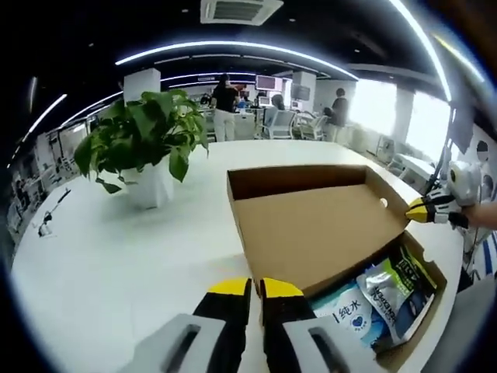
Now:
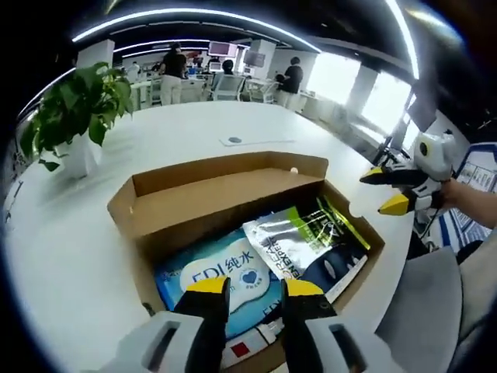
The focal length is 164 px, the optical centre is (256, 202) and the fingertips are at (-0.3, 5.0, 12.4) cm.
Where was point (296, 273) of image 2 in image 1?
[392, 314]
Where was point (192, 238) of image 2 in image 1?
[315, 293]
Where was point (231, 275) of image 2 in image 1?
[344, 321]
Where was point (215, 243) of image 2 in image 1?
[329, 295]
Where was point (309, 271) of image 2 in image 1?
[400, 311]
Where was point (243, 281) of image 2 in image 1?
[352, 325]
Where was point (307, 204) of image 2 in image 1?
[395, 255]
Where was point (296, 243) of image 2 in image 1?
[391, 290]
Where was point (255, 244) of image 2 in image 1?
[366, 294]
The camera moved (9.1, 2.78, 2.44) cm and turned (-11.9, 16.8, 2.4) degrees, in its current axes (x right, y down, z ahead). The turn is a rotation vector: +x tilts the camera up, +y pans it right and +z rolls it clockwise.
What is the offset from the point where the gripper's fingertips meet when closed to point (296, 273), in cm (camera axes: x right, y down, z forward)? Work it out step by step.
Same point in image 1: (392, 314)
Lens distortion: too large to triangulate
Estimated depth ≈ 15.8 cm
Right of the camera ≈ 4.2 cm
Down from the camera ≈ 7.5 cm
Offset = (right, down, depth) - fingertips = (4.2, 7.5, 15.8) - (-0.3, 5.0, 12.4) = (4.5, 2.5, 3.4) cm
Would the fingertips close on that exact spot? no
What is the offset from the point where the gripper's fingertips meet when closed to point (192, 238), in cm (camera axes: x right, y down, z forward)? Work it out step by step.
Same point in image 1: (315, 293)
Lens distortion: too large to triangulate
Estimated depth ≈ 16.7 cm
Right of the camera ≈ -7.0 cm
Down from the camera ≈ 3.9 cm
Offset = (right, down, depth) - fingertips = (-7.0, 3.9, 16.7) - (-0.3, 5.0, 12.4) = (-6.7, -1.1, 4.3) cm
Would the fingertips close on that exact spot? no
